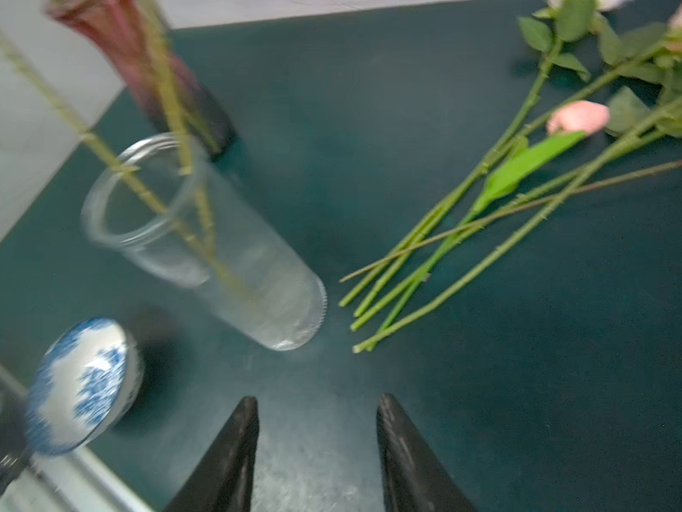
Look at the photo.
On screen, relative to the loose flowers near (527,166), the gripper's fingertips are lower.
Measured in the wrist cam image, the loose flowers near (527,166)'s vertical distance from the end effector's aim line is 29 millimetres up.
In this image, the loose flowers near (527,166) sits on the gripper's right.
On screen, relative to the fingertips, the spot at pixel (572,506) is lower.
